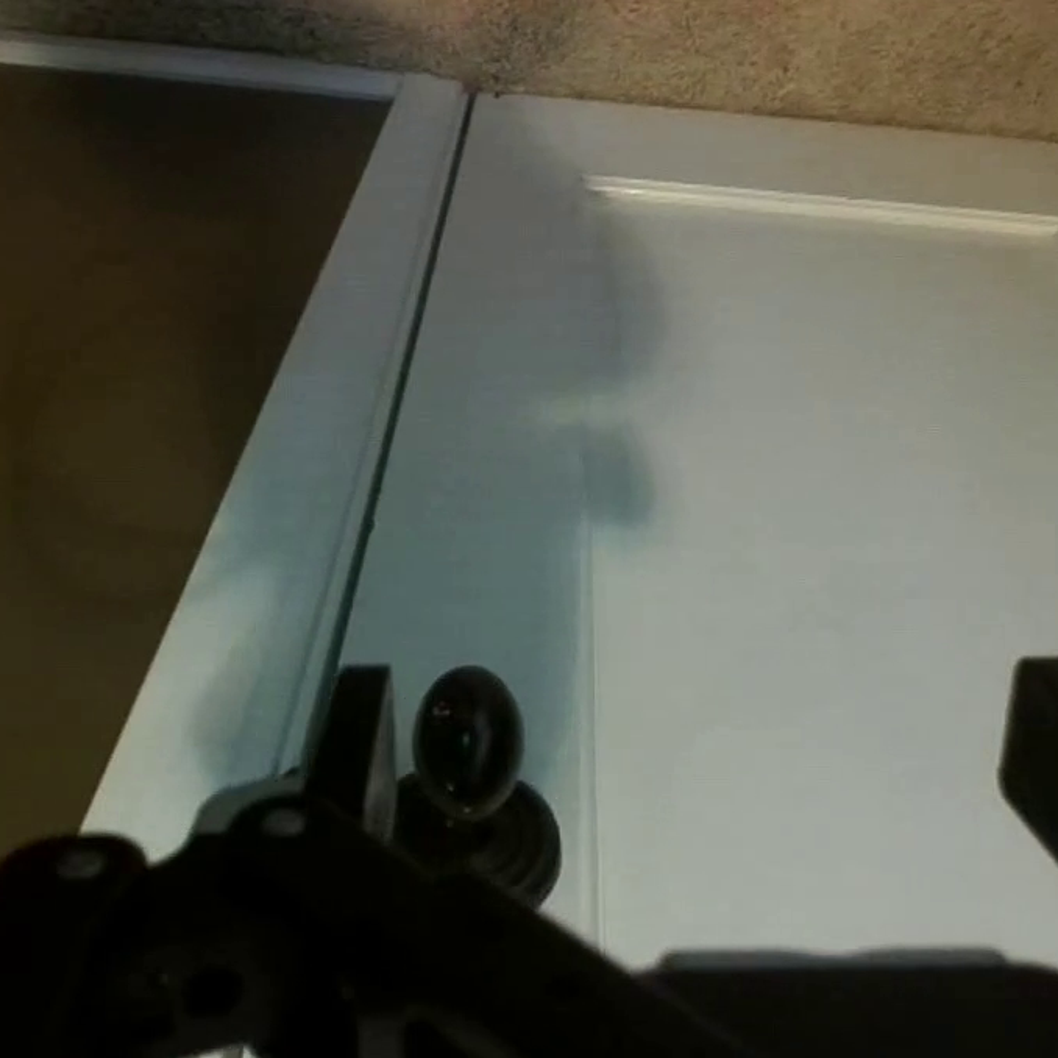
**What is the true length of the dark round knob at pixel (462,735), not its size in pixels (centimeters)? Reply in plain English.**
Along its longest axis, the dark round knob at pixel (462,735) measures 4.8 centimetres.

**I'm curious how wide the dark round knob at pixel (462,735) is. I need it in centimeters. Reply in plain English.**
Edge to edge, the dark round knob at pixel (462,735) spans 3.3 centimetres.

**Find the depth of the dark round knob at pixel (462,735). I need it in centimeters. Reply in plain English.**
In camera coordinates, the dark round knob at pixel (462,735) has a depth of 34.2 centimetres.

